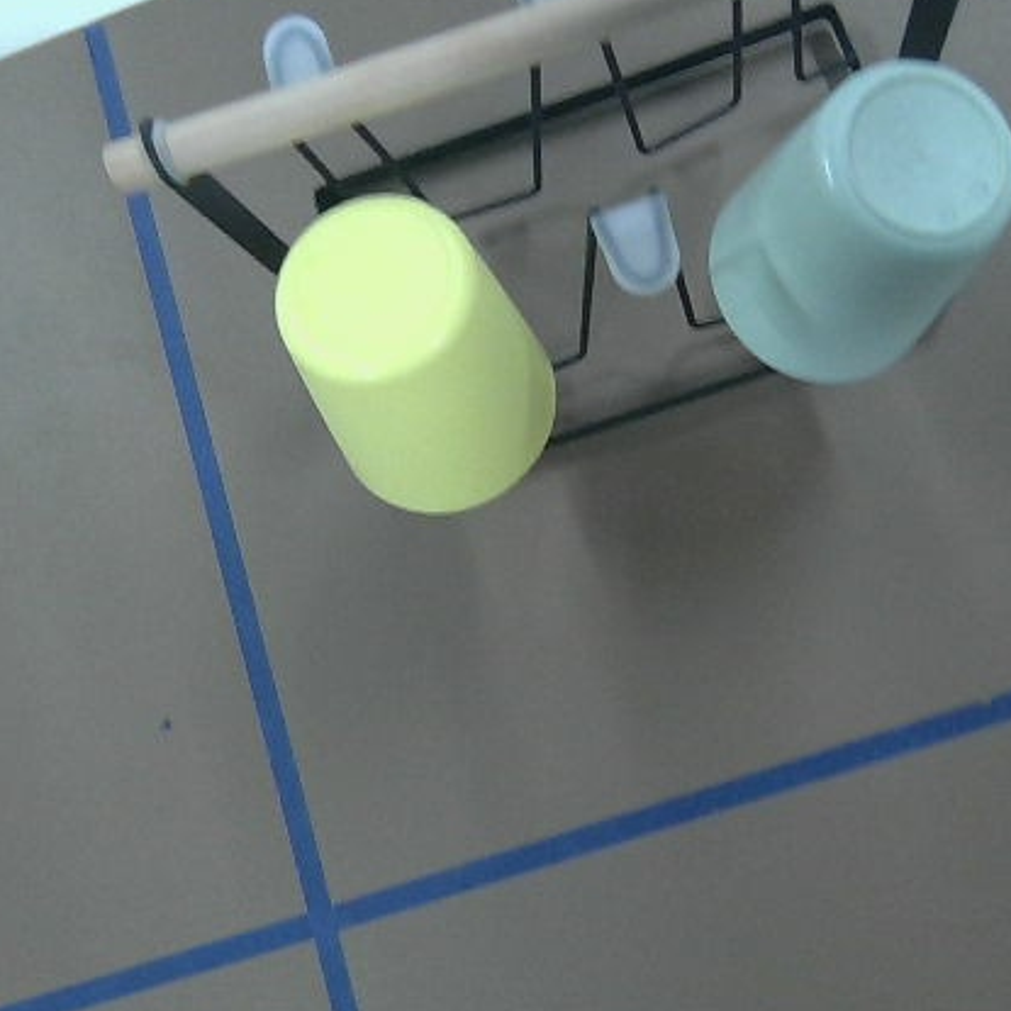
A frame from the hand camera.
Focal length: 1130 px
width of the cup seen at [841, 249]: 0.060 meters
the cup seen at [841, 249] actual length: 0.089 meters
